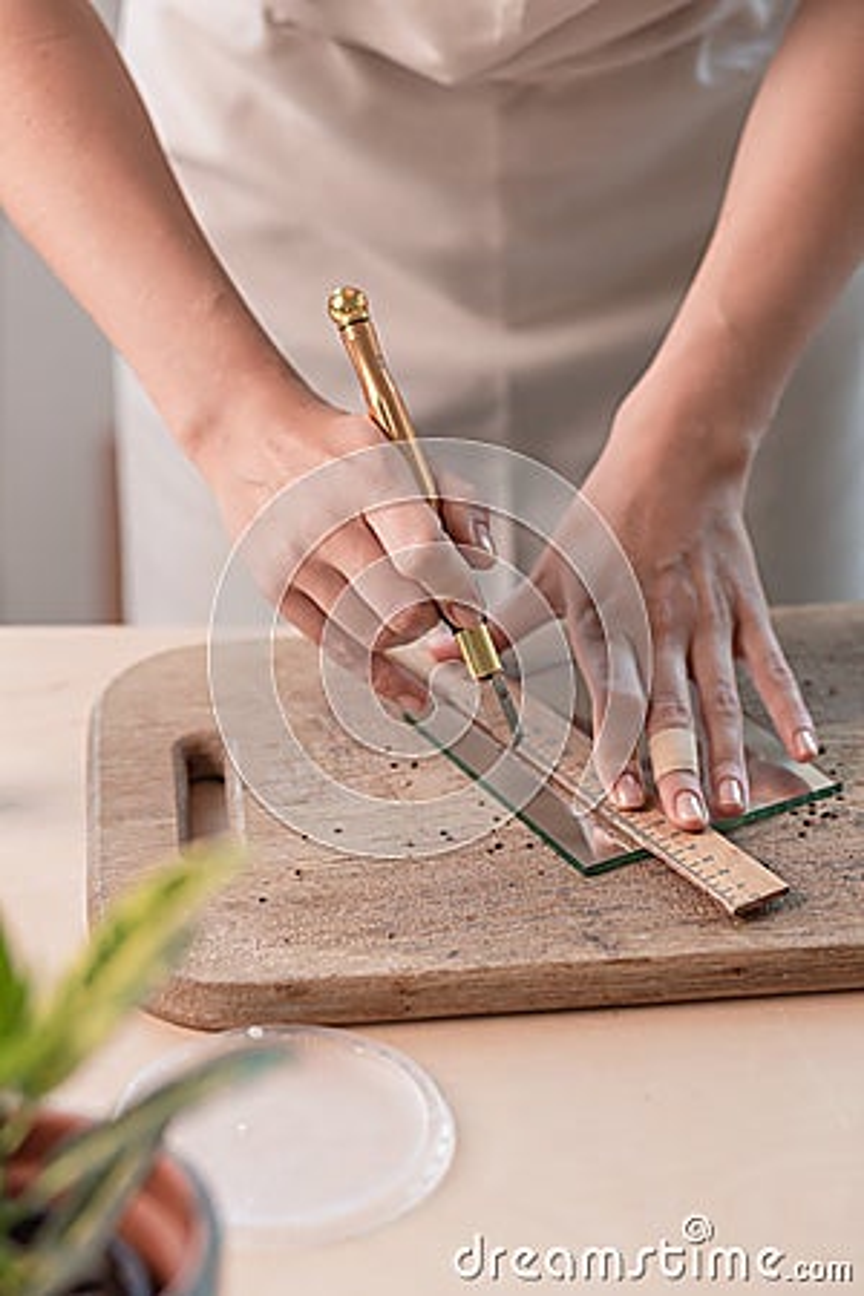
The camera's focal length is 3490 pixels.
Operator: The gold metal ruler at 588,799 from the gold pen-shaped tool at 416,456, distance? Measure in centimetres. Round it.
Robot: 13
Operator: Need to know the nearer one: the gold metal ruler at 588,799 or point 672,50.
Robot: gold metal ruler at 588,799
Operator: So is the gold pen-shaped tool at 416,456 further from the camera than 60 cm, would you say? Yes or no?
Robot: yes
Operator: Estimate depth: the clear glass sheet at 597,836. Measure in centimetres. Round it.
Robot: 113
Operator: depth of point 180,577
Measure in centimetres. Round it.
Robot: 153
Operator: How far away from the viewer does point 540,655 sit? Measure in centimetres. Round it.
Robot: 121
